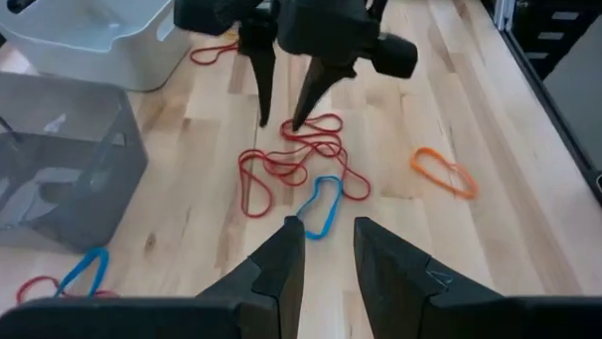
range to the point at (215,301): 3.5 centimetres
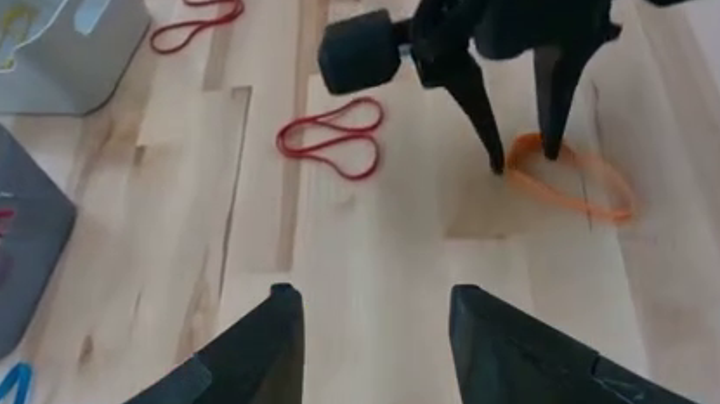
range to the point at (547,170): 32.7 centimetres
